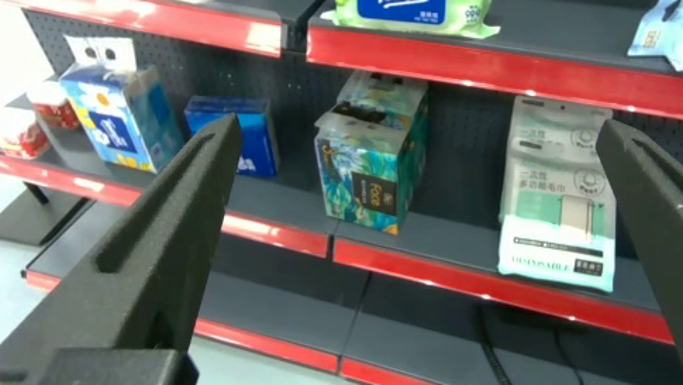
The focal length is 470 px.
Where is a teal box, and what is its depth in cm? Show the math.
Location: (117, 98)
Endpoints: (88, 132), (164, 93)
Apparent span = sqrt((164 - 88)**2 + (132 - 93)**2) = 85 px
Real span ~ 14.8 cm
Depth = focal length * real span / apparent span = 470 * 14.8 / 85 = 81.8 cm
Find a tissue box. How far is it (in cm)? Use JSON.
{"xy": [258, 162], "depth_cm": 84.8}
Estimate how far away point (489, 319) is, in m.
1.045
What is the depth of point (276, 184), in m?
0.860
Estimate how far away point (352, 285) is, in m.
1.090
